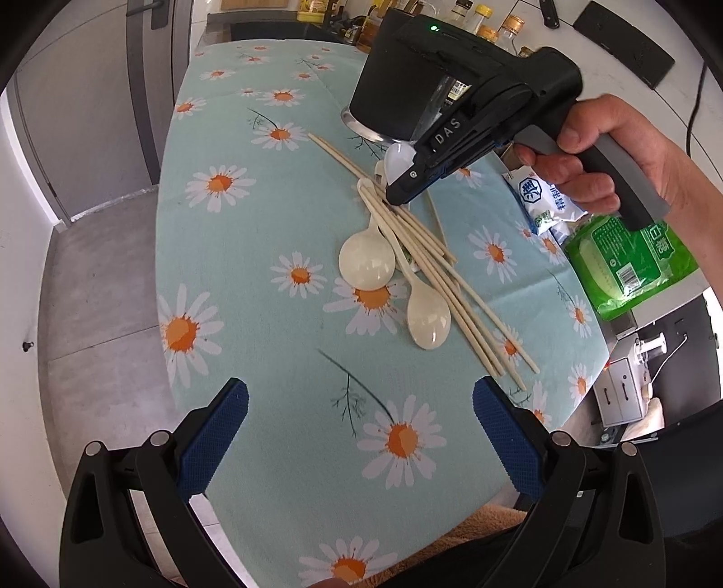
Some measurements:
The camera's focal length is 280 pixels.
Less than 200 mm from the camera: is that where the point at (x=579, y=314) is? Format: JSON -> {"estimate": false}
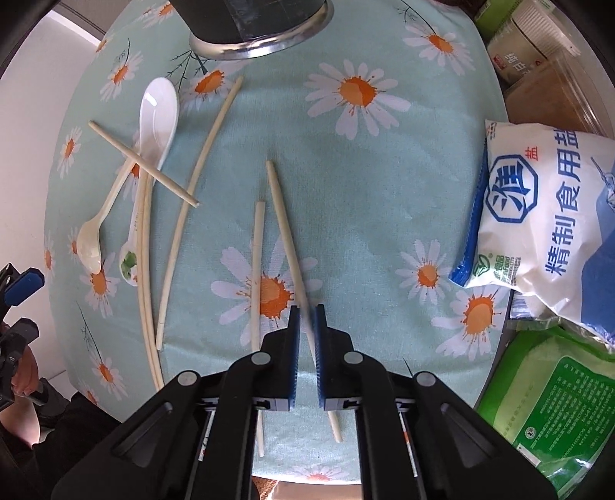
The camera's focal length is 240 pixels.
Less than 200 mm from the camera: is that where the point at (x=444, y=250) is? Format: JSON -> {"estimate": true}
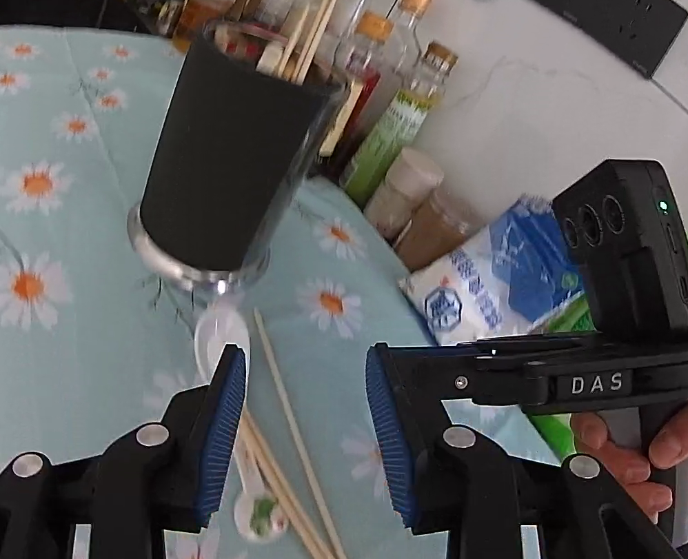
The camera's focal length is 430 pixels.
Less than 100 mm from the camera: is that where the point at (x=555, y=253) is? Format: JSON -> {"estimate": false}
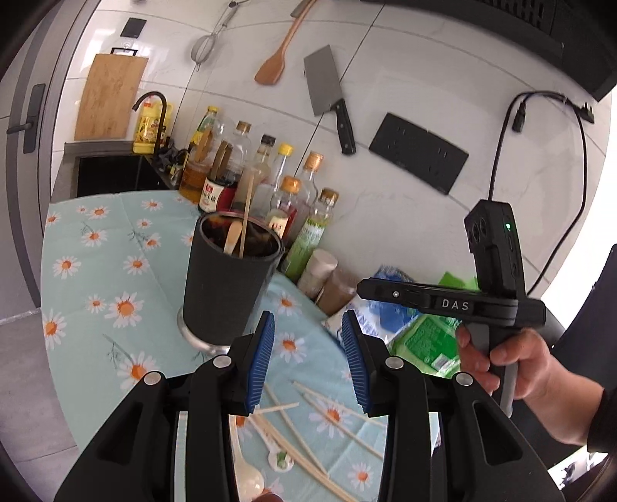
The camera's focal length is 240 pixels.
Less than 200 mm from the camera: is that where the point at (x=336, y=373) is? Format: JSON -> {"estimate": false}
